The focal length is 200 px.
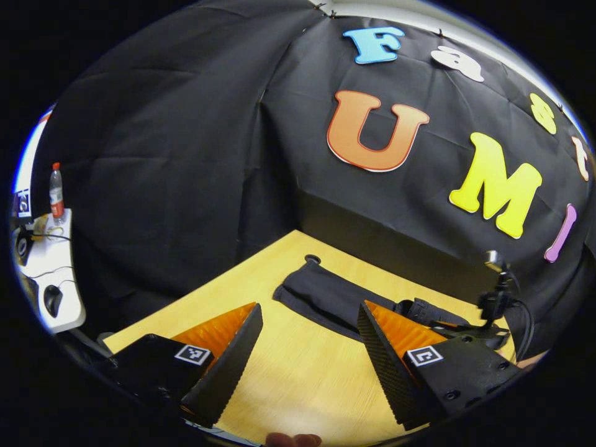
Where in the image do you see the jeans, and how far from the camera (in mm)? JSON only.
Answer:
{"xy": [329, 297], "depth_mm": 426}

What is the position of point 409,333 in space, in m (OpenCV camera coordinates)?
(0.062, 0.072, 0.084)

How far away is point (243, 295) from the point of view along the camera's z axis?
1.332 ft

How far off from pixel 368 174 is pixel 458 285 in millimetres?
562

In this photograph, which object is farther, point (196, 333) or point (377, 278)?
point (377, 278)

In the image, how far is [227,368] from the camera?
6.8 centimetres

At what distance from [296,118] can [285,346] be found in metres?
0.727

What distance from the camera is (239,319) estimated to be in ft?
0.374

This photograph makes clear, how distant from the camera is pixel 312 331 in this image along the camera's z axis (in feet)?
1.151

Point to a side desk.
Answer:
[46,279]

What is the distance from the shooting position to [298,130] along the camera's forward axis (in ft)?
1.987

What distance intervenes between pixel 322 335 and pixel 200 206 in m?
0.569

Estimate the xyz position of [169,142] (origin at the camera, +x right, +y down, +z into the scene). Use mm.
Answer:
(-379, -265, 445)

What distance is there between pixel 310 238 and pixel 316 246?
5.3cm

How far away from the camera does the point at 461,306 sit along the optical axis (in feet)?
1.632

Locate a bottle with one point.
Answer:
(56, 192)

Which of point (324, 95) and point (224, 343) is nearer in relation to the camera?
point (224, 343)

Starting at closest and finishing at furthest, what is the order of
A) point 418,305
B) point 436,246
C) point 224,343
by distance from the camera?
point 224,343 < point 418,305 < point 436,246

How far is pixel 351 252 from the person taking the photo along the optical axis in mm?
687

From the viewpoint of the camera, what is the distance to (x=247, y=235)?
81.2cm
